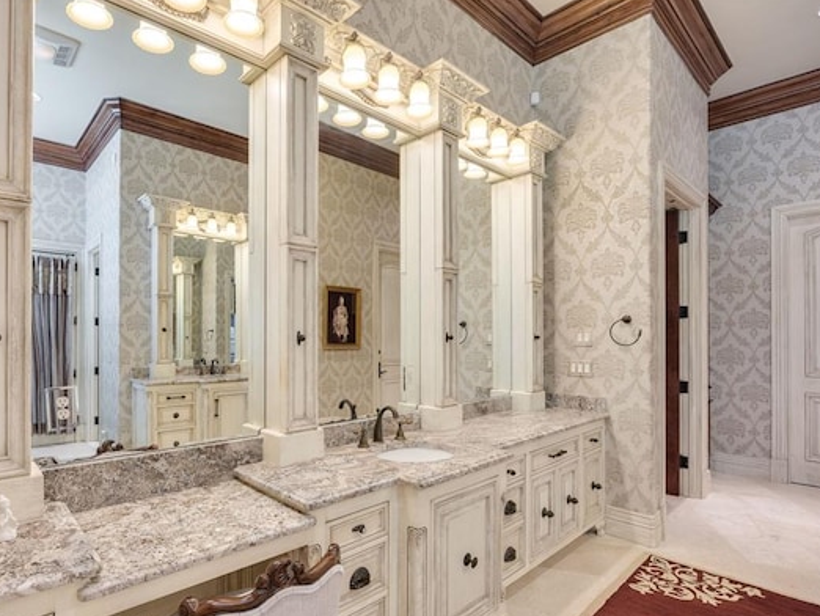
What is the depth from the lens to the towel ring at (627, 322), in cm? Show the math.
Edge pixels: (614, 320), (634, 345)
True span across the line of sight ~ 21.3 cm
Span in pixels = sqrt((634 - 614)**2 + (345 - 320)**2) = 32 px
Focal length ~ 490 px
Distance from the camera = focal length * true span / span in pixels = 490 * 21.3 / 32 = 326.2 cm
